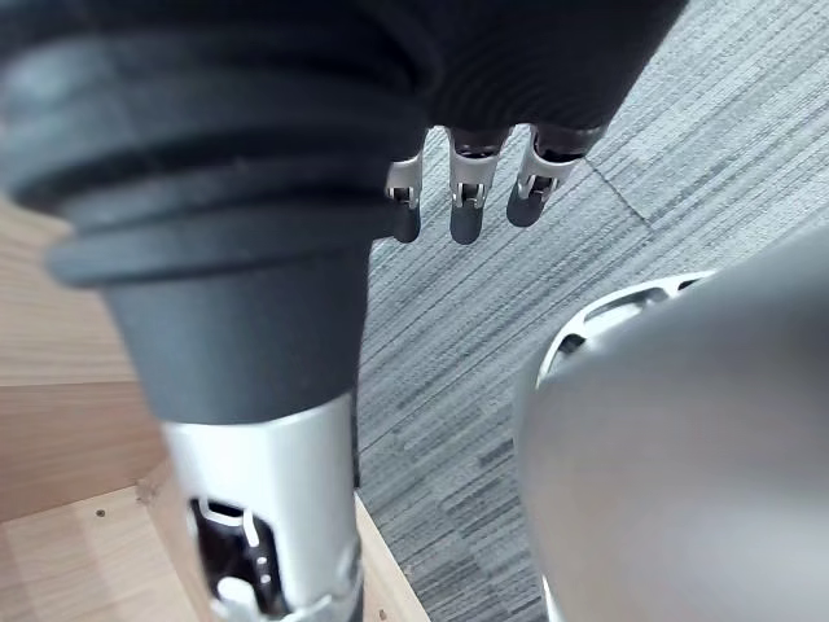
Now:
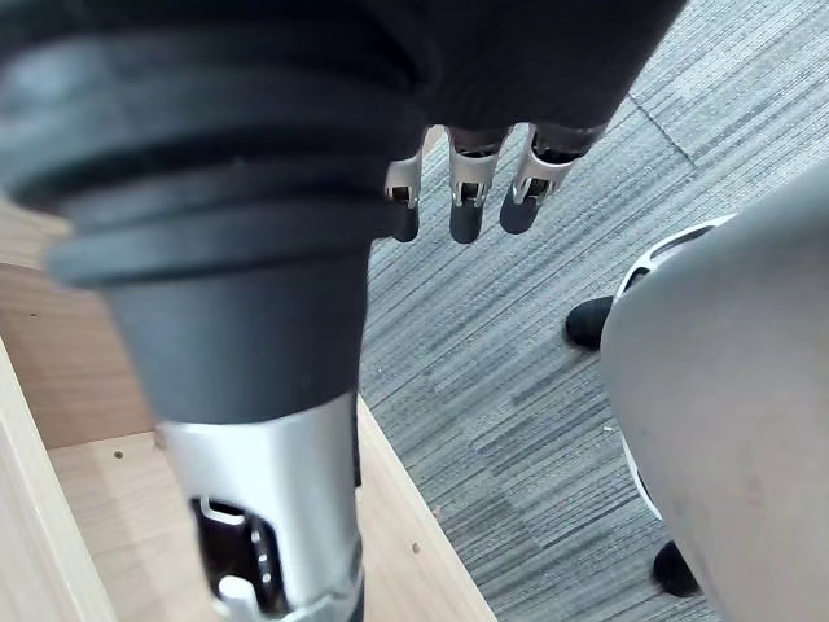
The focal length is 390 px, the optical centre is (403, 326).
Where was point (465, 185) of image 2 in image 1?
on the gripper
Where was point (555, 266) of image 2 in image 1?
[516, 327]
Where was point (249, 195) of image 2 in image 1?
on the gripper
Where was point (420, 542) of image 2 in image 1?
[386, 608]
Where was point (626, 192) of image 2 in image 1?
[583, 255]
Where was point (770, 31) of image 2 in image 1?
[727, 89]
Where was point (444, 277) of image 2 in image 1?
[412, 336]
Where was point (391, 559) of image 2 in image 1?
out of view
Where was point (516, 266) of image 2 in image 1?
[479, 326]
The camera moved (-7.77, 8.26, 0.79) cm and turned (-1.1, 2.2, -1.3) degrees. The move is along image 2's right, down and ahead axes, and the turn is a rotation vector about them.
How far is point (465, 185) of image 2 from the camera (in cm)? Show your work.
Same point in image 1: it moves with the camera, so can't triangulate
Estimated depth ≈ 16.2 cm
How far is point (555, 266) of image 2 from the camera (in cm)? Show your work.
Same point in image 1: (516, 327)
Lens distortion: small
Without the rotation = (516, 327) rotated by (1.1, -2.2, 1.3) degrees = (500, 322)
Parallax in y = 322 - 266 = 56 px
Pixels from centre = 322 - 326 = -4 px
Depth = (focal length × move down - pixels from centre × move ahead) / parallax = (390 × 8.26 - (-4) × 0.79) / 56 = (3221.4 - (-3.16)) / 56 = 3224.56 / 56 = 57.6 cm
